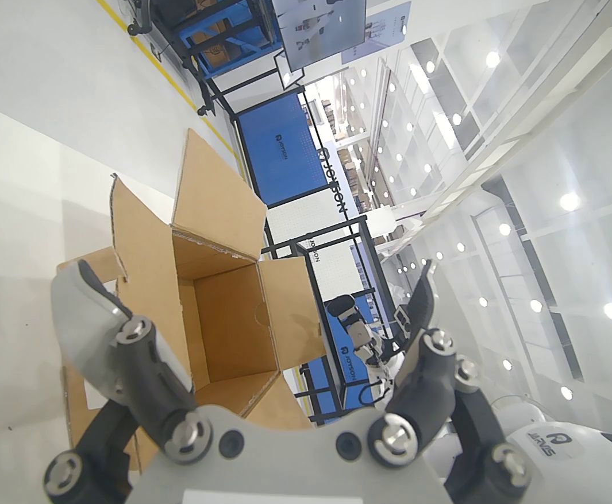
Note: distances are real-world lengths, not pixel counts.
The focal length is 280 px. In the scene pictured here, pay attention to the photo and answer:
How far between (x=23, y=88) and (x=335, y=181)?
10.133 ft

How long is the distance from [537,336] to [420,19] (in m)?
5.178

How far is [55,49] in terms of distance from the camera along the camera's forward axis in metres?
1.128

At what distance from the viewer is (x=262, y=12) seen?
2279 mm

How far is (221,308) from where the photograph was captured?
51.7 centimetres

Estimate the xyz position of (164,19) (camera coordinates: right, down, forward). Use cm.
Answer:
(-119.6, -197.7, 214.4)

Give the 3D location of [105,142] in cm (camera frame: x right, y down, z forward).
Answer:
(-103.5, -56.7, 132.5)

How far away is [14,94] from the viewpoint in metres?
0.894

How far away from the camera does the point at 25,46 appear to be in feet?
3.173

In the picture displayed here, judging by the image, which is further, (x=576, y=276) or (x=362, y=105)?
(x=362, y=105)

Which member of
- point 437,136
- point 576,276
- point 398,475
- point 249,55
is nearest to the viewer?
point 398,475

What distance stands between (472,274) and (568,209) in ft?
6.182

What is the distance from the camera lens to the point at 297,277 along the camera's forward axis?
589 millimetres

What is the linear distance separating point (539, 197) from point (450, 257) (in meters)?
1.813

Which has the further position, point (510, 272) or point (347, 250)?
point (510, 272)

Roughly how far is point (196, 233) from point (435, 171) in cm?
564.8

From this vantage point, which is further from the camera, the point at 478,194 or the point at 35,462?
the point at 478,194

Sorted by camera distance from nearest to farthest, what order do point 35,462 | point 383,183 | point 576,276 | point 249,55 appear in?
point 35,462, point 249,55, point 576,276, point 383,183

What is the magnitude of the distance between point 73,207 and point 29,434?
277 mm

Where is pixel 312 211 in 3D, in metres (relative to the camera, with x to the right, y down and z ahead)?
(0.082, -0.535, 3.658)

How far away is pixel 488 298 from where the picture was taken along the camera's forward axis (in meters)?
5.264

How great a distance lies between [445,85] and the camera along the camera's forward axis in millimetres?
4670

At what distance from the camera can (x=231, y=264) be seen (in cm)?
49.1
